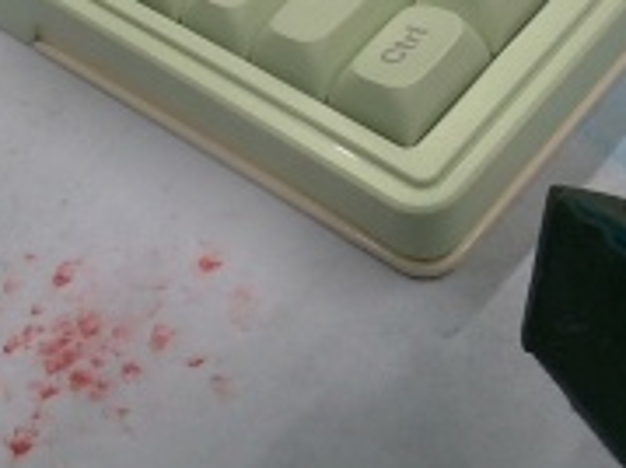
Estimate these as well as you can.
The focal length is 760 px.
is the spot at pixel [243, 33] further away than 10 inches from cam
Nope
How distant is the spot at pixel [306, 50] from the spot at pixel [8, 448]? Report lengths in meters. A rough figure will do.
approx 0.09 meters
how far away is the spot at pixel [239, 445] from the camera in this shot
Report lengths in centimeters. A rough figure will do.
About 13 centimeters.
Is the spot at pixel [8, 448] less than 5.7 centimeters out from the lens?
Nope
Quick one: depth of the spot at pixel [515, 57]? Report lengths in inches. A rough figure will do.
Roughly 5 inches.
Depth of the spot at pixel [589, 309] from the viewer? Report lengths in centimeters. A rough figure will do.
Its depth is about 10 centimeters.
